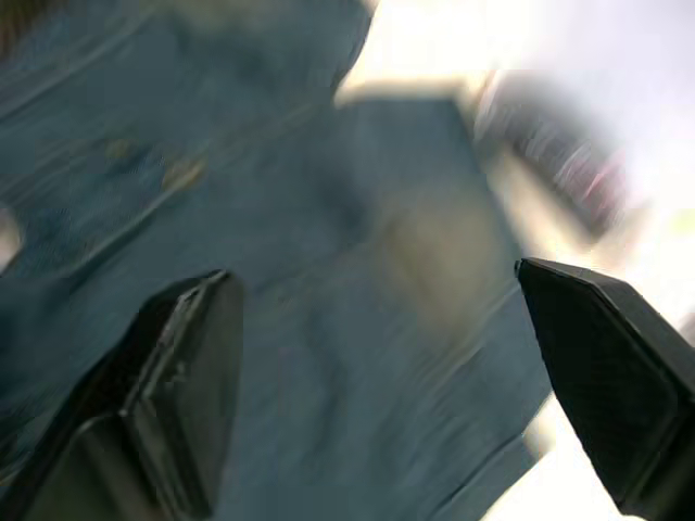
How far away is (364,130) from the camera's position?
30.8 centimetres

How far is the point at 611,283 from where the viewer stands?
0.075m

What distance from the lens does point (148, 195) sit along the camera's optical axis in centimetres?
20.3

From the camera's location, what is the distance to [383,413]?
238 mm

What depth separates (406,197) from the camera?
1.039 feet

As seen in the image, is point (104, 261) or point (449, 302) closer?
point (104, 261)

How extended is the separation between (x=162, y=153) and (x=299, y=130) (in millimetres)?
90

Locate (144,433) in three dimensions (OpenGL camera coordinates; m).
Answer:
(-0.028, -0.024, -0.057)

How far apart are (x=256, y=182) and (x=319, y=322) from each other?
88 millimetres

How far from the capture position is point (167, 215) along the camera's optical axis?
8.11 inches

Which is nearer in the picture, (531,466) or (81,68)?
(81,68)

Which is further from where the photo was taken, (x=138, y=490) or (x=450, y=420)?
(x=450, y=420)

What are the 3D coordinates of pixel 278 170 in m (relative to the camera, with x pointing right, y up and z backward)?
(-0.043, 0.051, -0.256)

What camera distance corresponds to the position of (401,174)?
0.321m

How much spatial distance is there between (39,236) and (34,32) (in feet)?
0.383

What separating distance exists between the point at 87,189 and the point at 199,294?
149 mm

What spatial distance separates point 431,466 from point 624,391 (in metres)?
0.205

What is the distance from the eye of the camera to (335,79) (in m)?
0.311

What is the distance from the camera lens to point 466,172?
0.387 metres

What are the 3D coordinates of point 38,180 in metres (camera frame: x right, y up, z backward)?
(-0.133, 0.032, -0.178)

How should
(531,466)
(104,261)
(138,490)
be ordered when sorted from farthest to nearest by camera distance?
1. (531,466)
2. (104,261)
3. (138,490)

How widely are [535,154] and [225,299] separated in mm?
456

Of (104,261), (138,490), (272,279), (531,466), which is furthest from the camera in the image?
(531,466)
